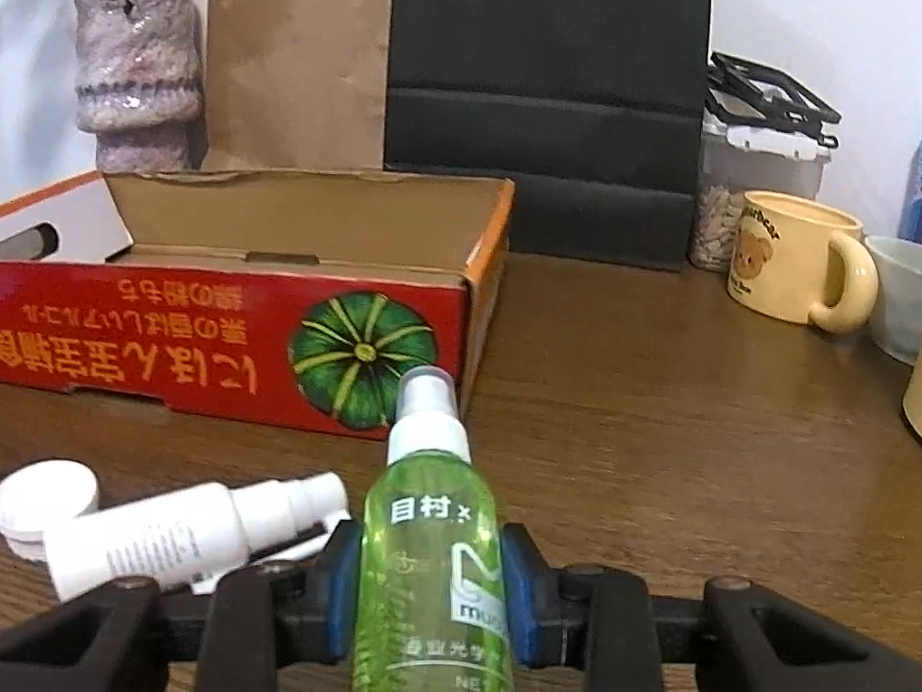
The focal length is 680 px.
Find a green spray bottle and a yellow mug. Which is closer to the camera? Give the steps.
Green spray bottle: at (431, 638), depth ≈ 10.4 cm
Yellow mug: at (803, 266), depth ≈ 40.8 cm
Compare the depths: 10.4 < 40.8
Closer to the camera: green spray bottle
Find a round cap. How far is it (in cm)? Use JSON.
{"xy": [44, 494], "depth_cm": 20.4}
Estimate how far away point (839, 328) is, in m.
0.390
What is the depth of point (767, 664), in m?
0.066
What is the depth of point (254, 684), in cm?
6.6
